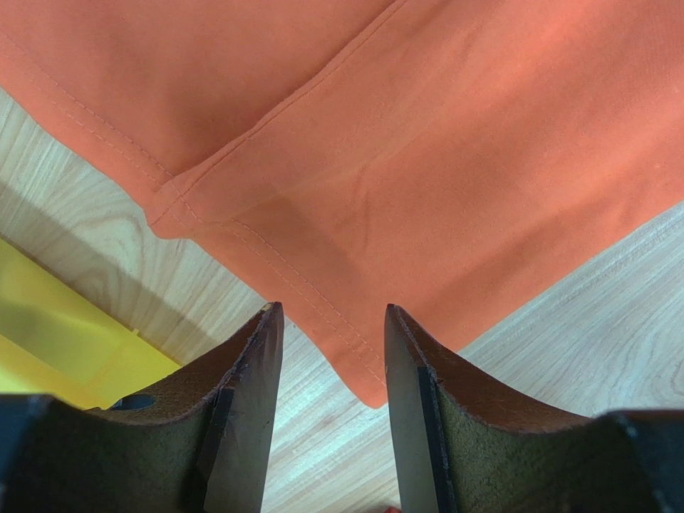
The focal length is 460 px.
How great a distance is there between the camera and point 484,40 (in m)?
0.148

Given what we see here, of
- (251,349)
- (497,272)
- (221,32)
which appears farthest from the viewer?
(497,272)

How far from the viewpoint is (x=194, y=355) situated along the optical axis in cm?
21.3

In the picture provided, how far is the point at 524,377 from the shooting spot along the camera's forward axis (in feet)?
0.659

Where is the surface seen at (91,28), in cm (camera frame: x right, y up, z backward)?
(-8.6, 7.8, -15.7)

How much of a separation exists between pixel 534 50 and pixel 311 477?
217mm

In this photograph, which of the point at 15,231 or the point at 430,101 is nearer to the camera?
the point at 430,101

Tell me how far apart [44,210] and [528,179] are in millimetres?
191

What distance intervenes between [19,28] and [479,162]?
167 mm

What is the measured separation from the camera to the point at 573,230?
0.563 ft

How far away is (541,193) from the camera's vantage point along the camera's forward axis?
167 mm

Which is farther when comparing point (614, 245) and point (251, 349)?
point (614, 245)

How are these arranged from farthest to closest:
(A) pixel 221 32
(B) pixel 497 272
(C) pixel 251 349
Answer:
(B) pixel 497 272 → (A) pixel 221 32 → (C) pixel 251 349

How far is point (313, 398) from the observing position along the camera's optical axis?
217mm

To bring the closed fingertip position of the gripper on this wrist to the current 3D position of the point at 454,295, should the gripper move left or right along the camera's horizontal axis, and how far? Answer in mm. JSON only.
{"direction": "right", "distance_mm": 48}

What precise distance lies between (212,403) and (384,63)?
0.124 metres

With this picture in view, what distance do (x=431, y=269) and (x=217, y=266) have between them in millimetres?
87

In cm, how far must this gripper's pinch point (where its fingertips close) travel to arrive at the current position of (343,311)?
4.6

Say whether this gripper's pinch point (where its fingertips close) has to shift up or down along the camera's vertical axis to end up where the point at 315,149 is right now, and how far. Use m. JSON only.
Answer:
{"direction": "up", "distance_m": 0.059}

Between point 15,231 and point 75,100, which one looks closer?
point 75,100

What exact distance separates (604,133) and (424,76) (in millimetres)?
64

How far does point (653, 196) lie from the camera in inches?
6.44

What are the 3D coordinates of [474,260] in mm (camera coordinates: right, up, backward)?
(51, -2, -180)

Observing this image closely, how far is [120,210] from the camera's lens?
0.608ft

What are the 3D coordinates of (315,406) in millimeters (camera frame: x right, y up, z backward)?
(-12, -71, -219)

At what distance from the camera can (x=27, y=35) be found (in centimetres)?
15.9

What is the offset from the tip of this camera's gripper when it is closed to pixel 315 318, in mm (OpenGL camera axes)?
(-9, -6, -49)
